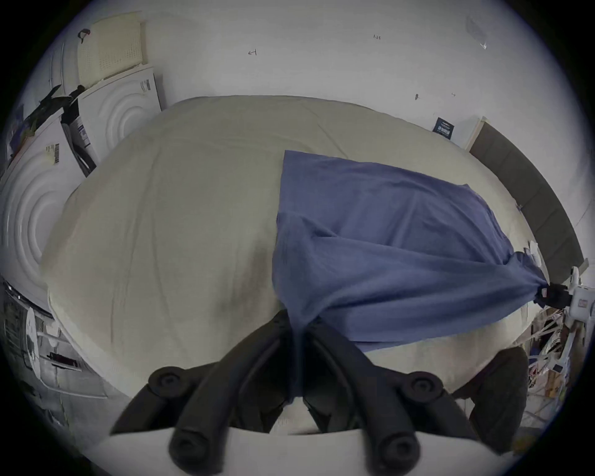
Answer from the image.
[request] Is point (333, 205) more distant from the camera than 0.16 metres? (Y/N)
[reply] Y
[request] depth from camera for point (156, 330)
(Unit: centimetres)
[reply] 13.6 centimetres
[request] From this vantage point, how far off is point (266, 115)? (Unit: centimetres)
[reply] 47.5 centimetres
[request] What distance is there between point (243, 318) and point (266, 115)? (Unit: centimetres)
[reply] 57.6 centimetres
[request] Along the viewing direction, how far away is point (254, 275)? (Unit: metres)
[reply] 0.186 metres
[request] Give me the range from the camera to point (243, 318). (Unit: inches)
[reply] 6.3 inches
